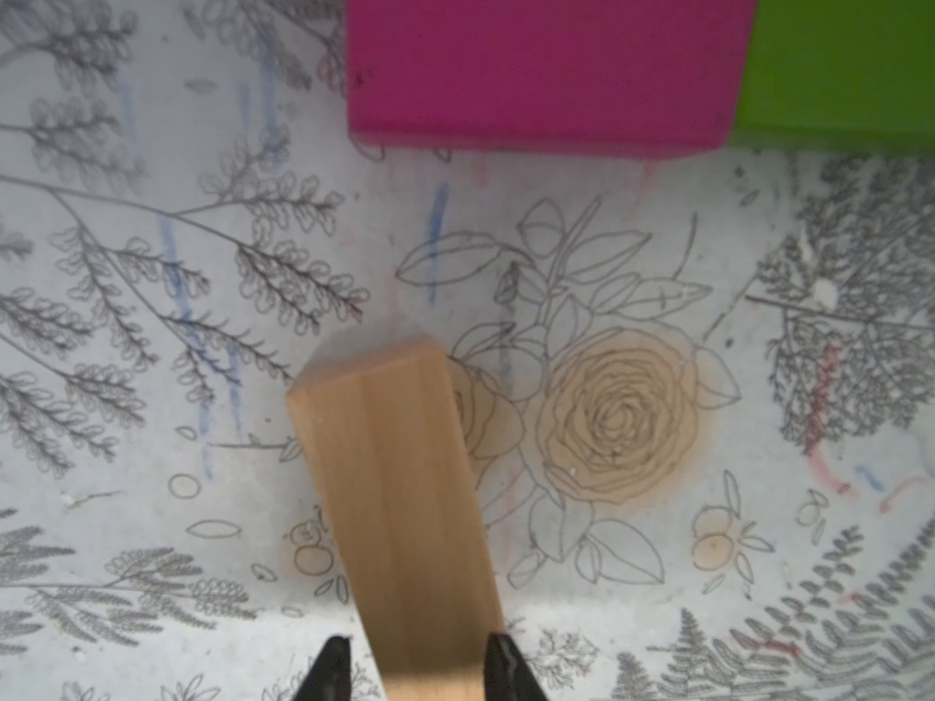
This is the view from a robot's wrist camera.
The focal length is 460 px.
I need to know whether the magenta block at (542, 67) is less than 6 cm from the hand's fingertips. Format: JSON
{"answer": false}
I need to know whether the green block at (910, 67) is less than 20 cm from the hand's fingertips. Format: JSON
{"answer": true}
